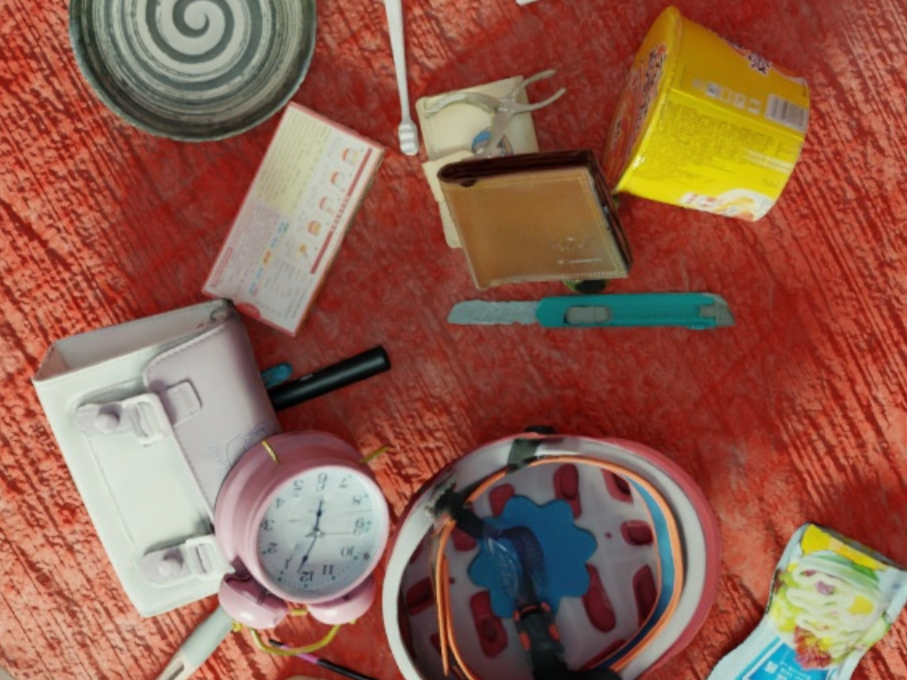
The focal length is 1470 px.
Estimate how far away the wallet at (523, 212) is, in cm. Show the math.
Edges: (450, 216), (618, 216)
True size ≈ 11.6 cm
Apparent size = 618 − 450 = 168 px
Distance = focal length × true size ÷ apparent size = 1470 × 11.6 ÷ 168 = 101.5 cm
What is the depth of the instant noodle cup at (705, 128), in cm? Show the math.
Edges: (677, 8), (616, 192)
True size ≈ 13.5 cm
Apparent size = √((677 − 616)² + (192 − 8)²) = 194 px
Distance = focal length × true size ÷ apparent size = 1470 × 13.5 ÷ 194 = 102.3 cm
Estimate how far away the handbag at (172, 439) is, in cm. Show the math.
Edges: (122, 323), (218, 591)
True size ≈ 20.4 cm
Apparent size = √((218 − 122)² + (591 − 323)²) = 285 px
Distance = focal length × true size ÷ apparent size = 1470 × 20.4 ÷ 285 = 105.2 cm
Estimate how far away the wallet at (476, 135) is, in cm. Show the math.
Edges: (459, 89), (459, 248)
True size ≈ 11.6 cm
Apparent size = 248 − 89 = 159 px
Distance = focal length × true size ÷ apparent size = 1470 × 11.6 ÷ 159 = 107.2 cm
